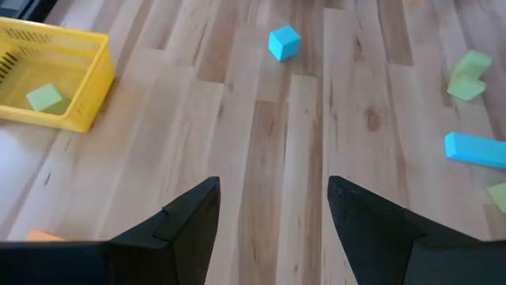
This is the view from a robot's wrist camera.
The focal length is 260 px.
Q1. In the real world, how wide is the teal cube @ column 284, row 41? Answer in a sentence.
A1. The physical width of the teal cube @ column 284, row 41 comes out to 4.7 centimeters.

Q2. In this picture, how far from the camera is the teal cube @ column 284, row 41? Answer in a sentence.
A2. The distance from the camera to the teal cube @ column 284, row 41 is 34.1 centimeters.

